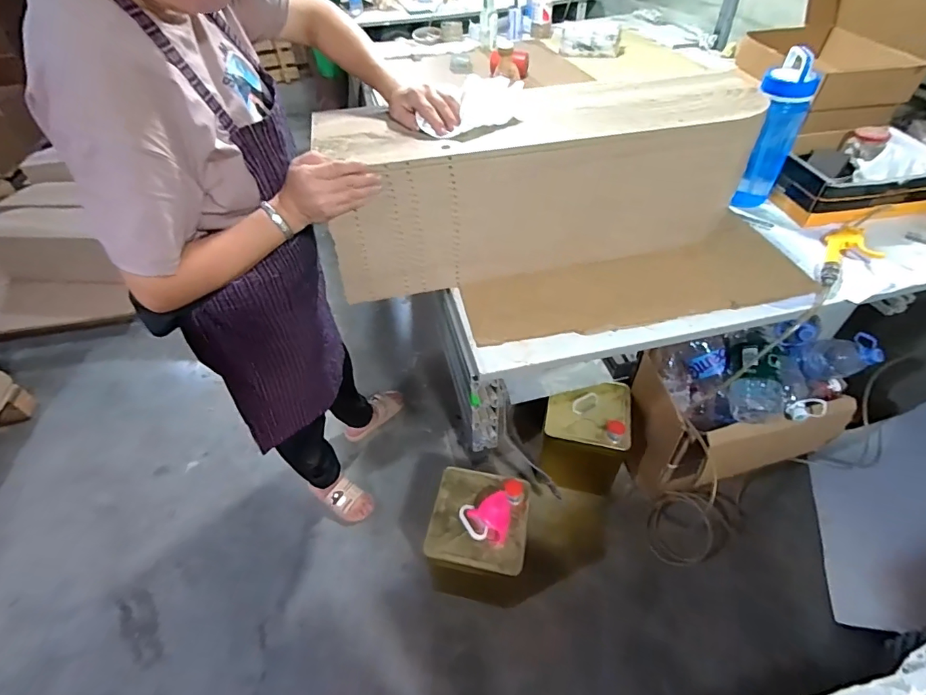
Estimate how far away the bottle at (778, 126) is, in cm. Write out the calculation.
Opposite edges: (806, 45), (739, 208)
Physical size ≈ 36.4 cm
Size in the image = √((806 - 739)² + (208 - 45)²) = 176 px
Focal length ≈ 450 px
Distance from the camera = focal length × physical size / size in the image = 450 × 36.4 / 176 = 93.1 cm
